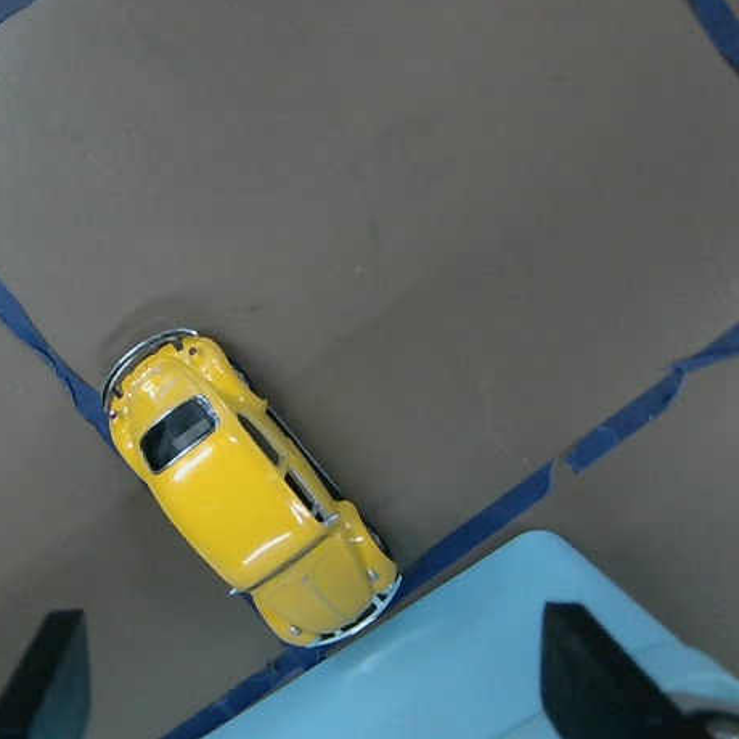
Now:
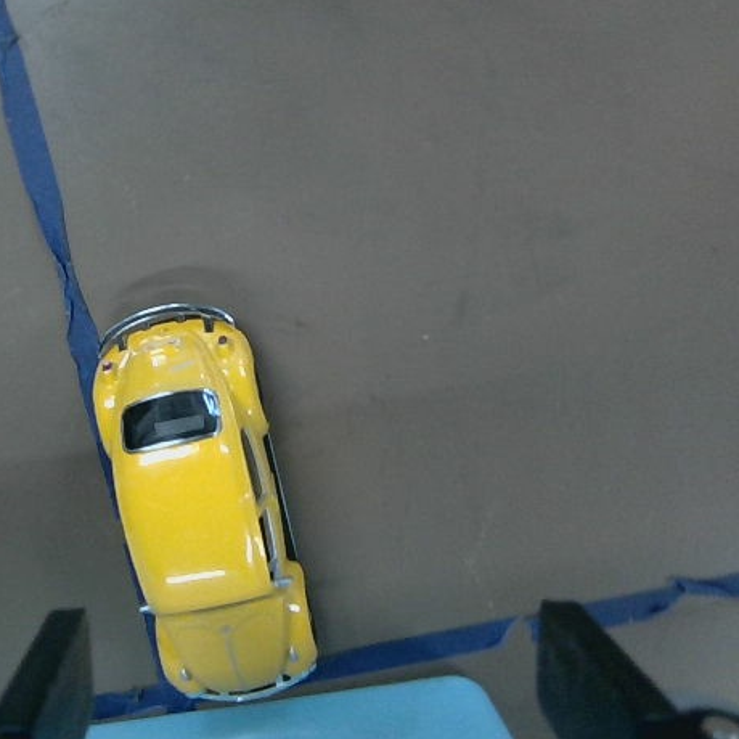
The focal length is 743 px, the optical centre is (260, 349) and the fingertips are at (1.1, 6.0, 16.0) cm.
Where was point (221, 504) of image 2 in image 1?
[251, 481]
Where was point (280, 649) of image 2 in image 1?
[360, 575]
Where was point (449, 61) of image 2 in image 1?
[263, 42]
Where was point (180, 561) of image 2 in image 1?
[243, 542]
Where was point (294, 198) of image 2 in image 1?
[197, 211]
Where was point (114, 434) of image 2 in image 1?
[143, 466]
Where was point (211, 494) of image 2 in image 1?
[239, 477]
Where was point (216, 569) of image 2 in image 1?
[275, 536]
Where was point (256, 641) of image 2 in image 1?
[336, 577]
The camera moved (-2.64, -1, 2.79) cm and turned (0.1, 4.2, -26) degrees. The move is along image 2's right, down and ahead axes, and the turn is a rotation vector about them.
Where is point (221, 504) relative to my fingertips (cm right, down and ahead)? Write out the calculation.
Match in image 1: (251, 481)
Lens distortion: small
Without the rotation = (251, 481) rotated by (-0.1, -4.2, 26) degrees = (140, 454)
Disparity in x = 140 - 221 = -81 px
Pixels from centre = 140 - 260 = -120 px
Depth = (focal length · move right - pixels from centre · move ahead) / disparity = (743 · (-2.64) - (-120) · 2.79) / (-81) = (-1961.52 - (-334.8)) / (-81) = -1626.72 / (-81) = 20.1 cm
Right of the camera = (x - centre x) · depth / focal length = (221 - 260) · 20.1 / 743 = -1.1 cm
Down from the camera = (y - centre y) · depth / focal length = (504 - 349) · 20.1 / 743 = 4.2 cm
From the fingertips = (right, down, depth) - fingertips = (-1.1, 4.2, 20.1) - (1.1, 6.0, 16.0) = (-2.2, -1.8, 4.1) cm
Between the fingers? no
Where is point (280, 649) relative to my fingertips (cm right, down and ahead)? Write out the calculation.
Match in image 1: (360, 575)
Lens distortion: small
Without the rotation = (360, 575) rotated by (-0.1, -4.2, 26) degrees = (198, 585)
Disparity in x = 198 - 280 = -82 px
Pixels from centre = 198 - 260 = -62 px
Depth = (focal length · move right - pixels from centre · move ahead) / disparity = (743 · (-2.64) - (-62) · 2.79) / (-82) = (-1961.52 - (-172.98)) / (-82) = -1788.54 / (-82) = 21.8 cm
Right of the camera = (x - centre x) · depth / focal length = (280 - 260) · 21.8 / 743 = 0.6 cm
Down from the camera = (y - centre y) · depth / focal length = (649 - 349) · 21.8 / 743 = 8.8 cm
From the fingertips = (right, down, depth) - fingertips = (0.6, 8.8, 21.8) - (1.1, 6.0, 16.0) = (-0.5, 2.8, 5.8) cm
Between the fingers? no
